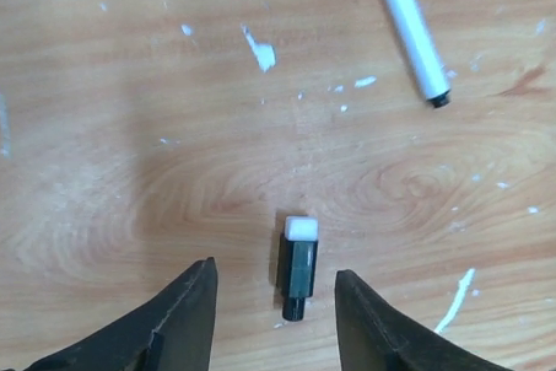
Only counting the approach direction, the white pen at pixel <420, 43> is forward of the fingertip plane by 3.4 inches.
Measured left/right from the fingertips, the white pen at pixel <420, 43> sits 2.1 inches to the right.
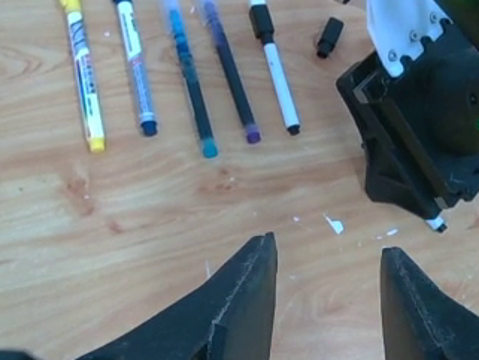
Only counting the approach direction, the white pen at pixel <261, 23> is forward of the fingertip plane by 11.1 inches.
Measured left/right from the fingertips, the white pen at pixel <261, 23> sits 2.2 inches to the left.
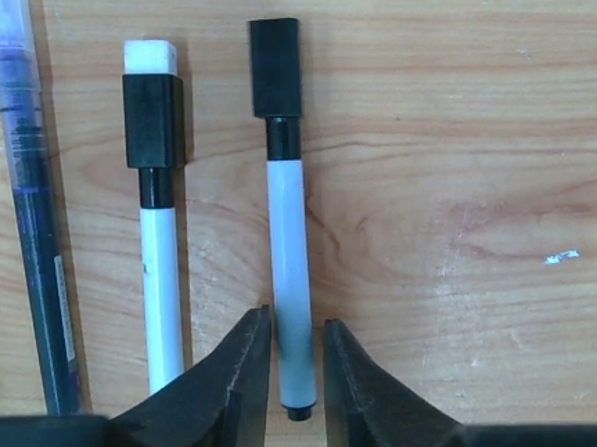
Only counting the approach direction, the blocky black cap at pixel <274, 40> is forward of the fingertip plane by 1.7 inches.
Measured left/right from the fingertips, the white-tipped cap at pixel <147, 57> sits 1.4 inches to the left.
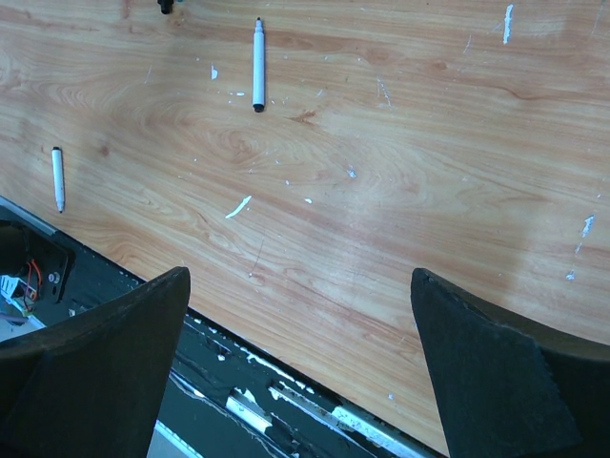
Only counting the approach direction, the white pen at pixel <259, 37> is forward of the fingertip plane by 10.3 inches.
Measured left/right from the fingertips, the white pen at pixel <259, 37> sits 1.3 inches to the left.
